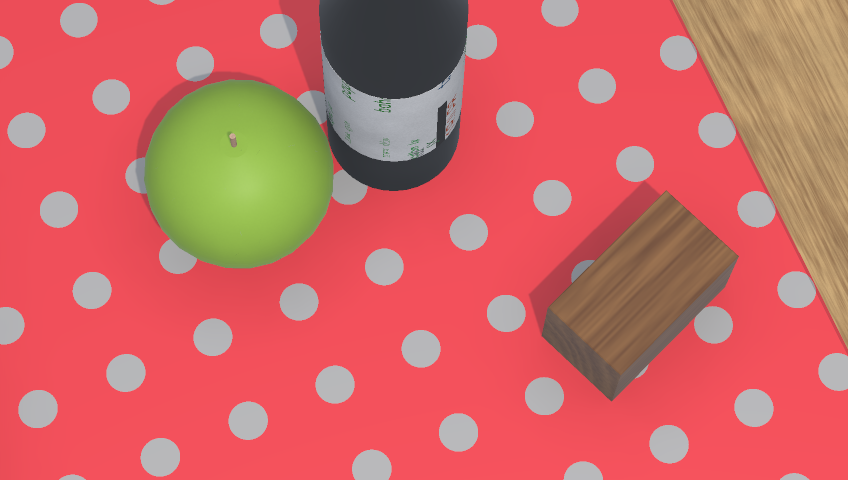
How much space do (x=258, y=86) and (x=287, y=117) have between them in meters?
0.022

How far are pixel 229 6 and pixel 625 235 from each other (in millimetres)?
220

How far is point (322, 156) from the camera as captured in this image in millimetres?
1049

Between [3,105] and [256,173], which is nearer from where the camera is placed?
[256,173]

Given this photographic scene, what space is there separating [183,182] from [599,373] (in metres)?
0.196

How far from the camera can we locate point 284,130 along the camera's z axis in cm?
103.6

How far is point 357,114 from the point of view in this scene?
1.022 m

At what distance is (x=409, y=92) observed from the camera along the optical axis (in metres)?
0.989

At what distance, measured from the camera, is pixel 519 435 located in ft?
3.510

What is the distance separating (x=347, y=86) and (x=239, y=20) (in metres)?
0.146

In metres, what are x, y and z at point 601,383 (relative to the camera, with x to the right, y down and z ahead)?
(0.077, 0.062, 1.064)

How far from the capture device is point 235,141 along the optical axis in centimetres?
102.3

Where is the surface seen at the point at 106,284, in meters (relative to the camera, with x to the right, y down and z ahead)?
(-0.141, 0.020, 1.088)

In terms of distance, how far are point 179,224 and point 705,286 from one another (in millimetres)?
225

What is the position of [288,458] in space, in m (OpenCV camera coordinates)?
(-0.059, 0.095, 1.065)

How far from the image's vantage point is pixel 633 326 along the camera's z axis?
1.037 metres

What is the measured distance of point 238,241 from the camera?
1.037 meters

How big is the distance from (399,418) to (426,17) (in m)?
0.204

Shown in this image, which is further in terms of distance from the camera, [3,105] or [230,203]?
[3,105]

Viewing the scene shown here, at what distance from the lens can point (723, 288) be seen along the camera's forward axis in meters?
1.090
